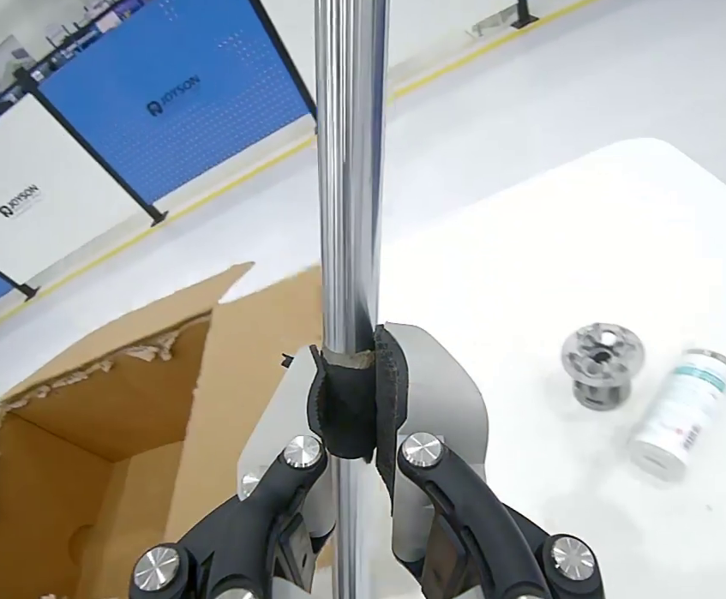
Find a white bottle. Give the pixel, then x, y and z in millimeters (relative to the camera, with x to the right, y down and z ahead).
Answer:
[682, 415], at (214, 77, 250)

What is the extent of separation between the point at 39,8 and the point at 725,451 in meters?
5.249

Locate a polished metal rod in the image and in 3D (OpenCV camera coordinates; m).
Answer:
(351, 158), at (-0.004, -0.035, 0.108)

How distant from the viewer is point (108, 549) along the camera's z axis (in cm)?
44.6

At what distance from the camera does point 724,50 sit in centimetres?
167.0

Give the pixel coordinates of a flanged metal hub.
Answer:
(603, 365)

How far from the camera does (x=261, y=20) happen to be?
8.208ft

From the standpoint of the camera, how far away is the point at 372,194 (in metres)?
0.113

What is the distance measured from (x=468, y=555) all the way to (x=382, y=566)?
0.277 metres

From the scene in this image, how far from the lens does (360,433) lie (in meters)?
0.120

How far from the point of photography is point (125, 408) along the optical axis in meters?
0.449

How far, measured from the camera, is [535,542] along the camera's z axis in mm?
70

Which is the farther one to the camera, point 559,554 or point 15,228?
point 15,228

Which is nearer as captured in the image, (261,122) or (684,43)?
(684,43)

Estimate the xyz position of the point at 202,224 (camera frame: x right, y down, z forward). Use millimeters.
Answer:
(-1059, -477, 2805)

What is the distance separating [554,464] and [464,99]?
7.940ft

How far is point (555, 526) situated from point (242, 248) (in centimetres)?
224.0

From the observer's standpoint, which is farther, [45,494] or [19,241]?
[19,241]

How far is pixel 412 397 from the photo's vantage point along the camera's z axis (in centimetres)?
9.5

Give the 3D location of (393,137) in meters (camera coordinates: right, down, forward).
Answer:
(0.147, -0.910, 2.404)
